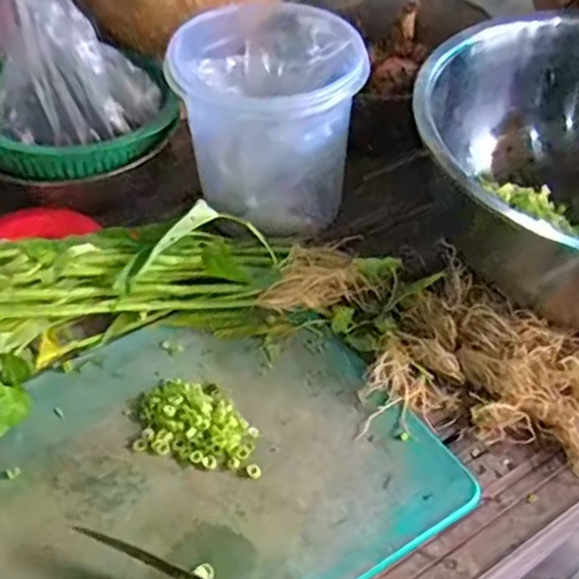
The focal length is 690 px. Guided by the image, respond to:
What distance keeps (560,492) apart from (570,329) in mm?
157

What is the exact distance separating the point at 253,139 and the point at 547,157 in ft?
1.047

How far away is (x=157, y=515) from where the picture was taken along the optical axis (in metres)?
0.488

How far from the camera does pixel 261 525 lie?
478mm

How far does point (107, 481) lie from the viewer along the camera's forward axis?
50.9cm

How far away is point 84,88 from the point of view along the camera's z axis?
0.647 m

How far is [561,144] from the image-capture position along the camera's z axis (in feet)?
2.463

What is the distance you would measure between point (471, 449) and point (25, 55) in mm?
508

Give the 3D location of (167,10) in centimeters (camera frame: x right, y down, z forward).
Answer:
(-11.7, -26.1, 72.1)

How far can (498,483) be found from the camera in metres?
0.515

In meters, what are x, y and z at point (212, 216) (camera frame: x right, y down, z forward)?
(-0.068, -0.060, 0.638)

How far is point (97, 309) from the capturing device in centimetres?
59.8

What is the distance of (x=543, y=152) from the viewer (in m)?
0.753

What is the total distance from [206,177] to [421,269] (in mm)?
230

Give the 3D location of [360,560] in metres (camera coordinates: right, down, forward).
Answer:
(0.051, 0.193, 0.458)

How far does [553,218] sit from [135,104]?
40.8 cm

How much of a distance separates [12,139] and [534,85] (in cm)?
50.5

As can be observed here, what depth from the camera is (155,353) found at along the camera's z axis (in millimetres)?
596
